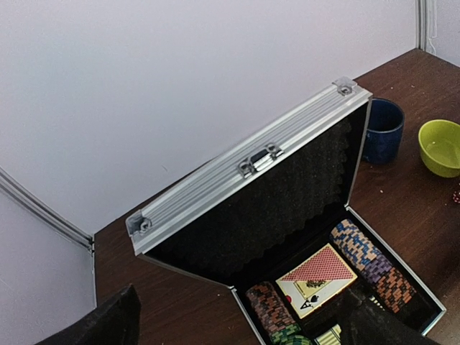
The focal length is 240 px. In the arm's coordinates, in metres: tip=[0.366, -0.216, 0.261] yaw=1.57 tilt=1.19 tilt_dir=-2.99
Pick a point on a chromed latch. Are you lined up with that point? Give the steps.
Chromed latch: pixel (262, 159)
Spot straight below the gripper: (300, 337)
Error right in the picture: about 0.015 m (measured parallel to the ground, though from here the point appears left of the landing spot)
Error up in the picture: about 0.085 m
Picture right, in the arm's axes = (cos(yaw), sin(yaw)) = (cos(1.57), sin(1.57)) = (0.001, 1.000)
Picture up, in the arm's axes = (-sin(yaw), cos(yaw)) = (-1.000, 0.001)
Move = error right * picture right + error up * picture up = 0.015 * (0.001, 1.000) + 0.085 * (-1.000, 0.001) = (-0.085, 0.015) m
New position = tip + move = (0.366, -0.216) + (-0.085, 0.015) = (0.281, -0.201) m
Distance to move = sqrt((-0.085)^2 + 0.015^2) = 0.086 m
Lined up (within 0.02 m)? 0.086 >= 0.02, so no
